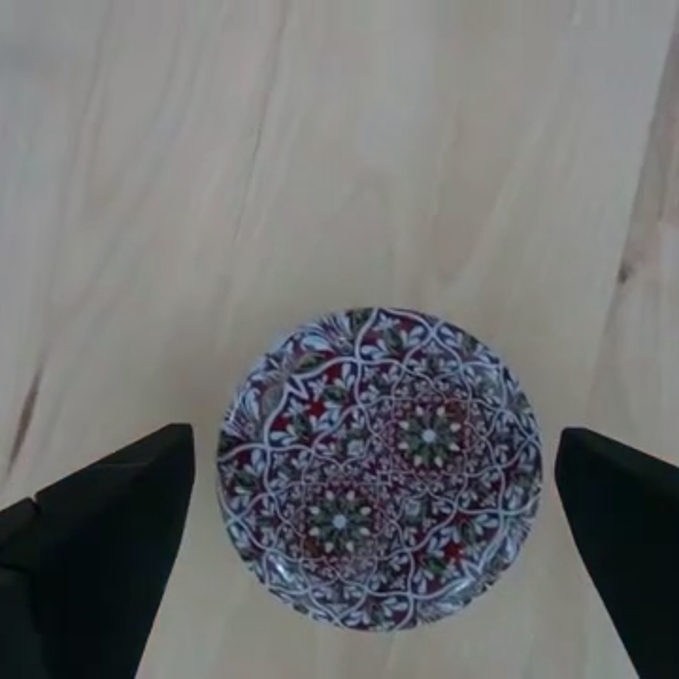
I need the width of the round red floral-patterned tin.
5.8 cm

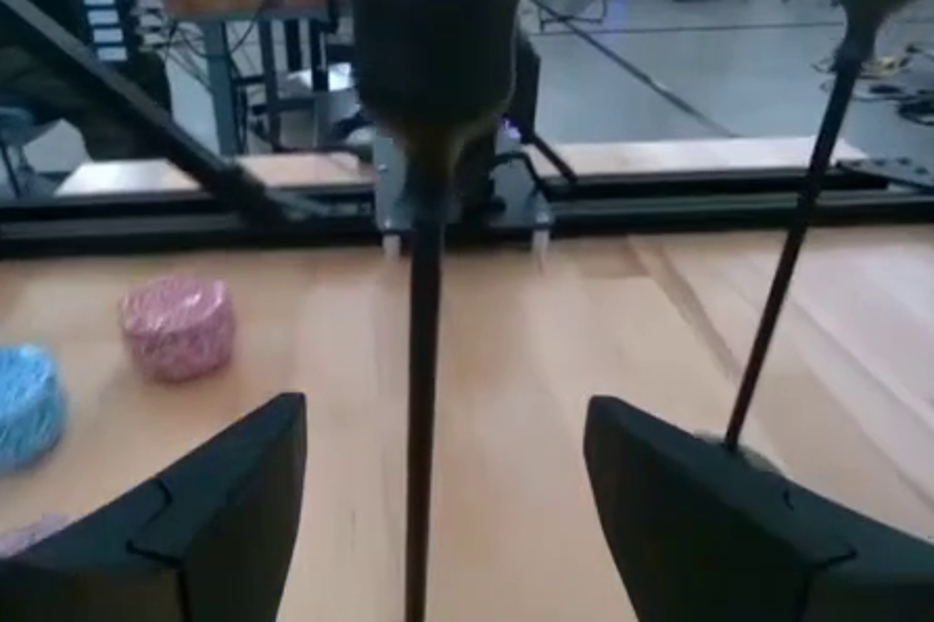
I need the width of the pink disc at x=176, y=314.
5.6 cm

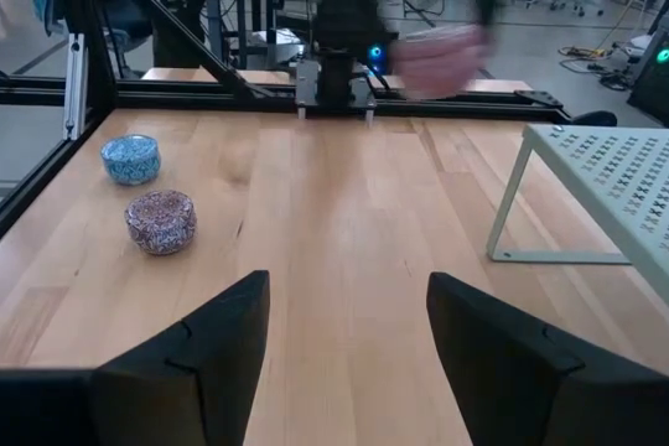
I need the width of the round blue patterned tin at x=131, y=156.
5.9 cm

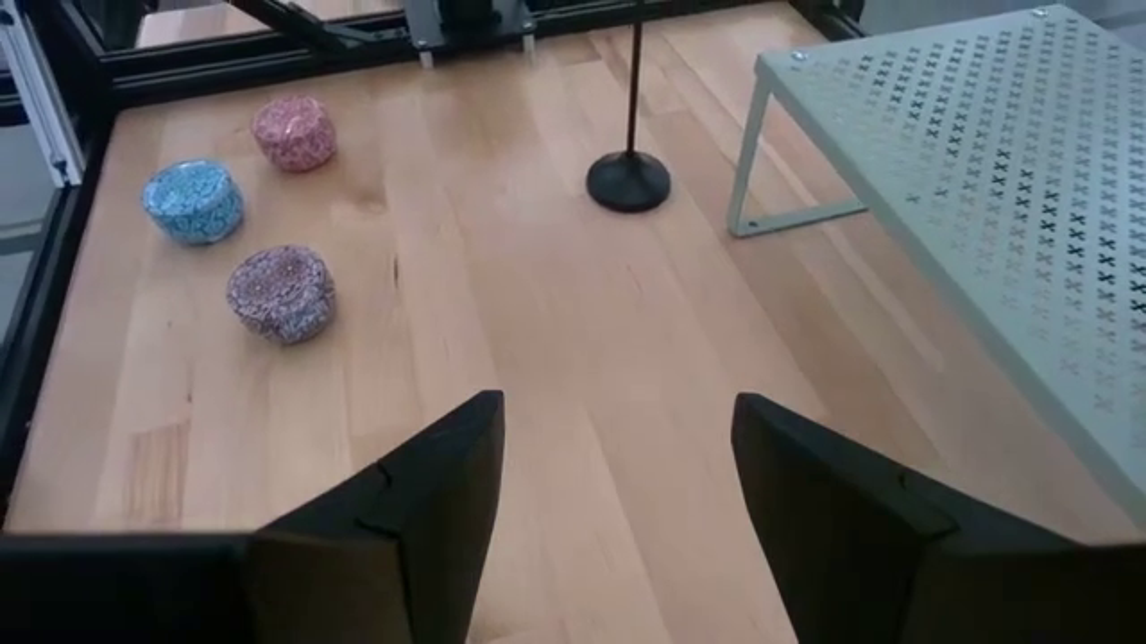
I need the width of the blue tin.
6.0 cm

